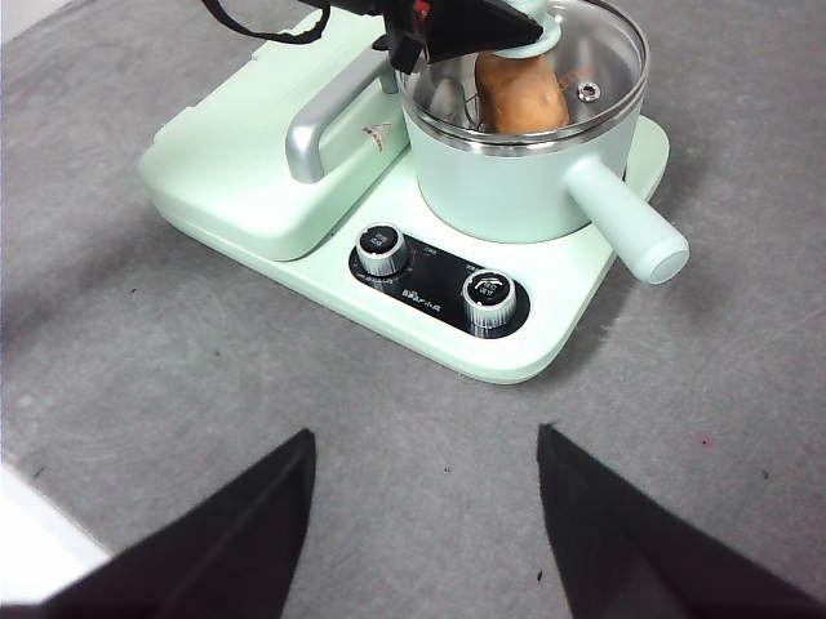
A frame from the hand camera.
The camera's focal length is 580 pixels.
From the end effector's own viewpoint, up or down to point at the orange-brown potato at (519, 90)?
up

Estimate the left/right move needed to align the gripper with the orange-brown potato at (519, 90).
6.0 centimeters to the right

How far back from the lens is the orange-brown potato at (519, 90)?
36.3 centimeters

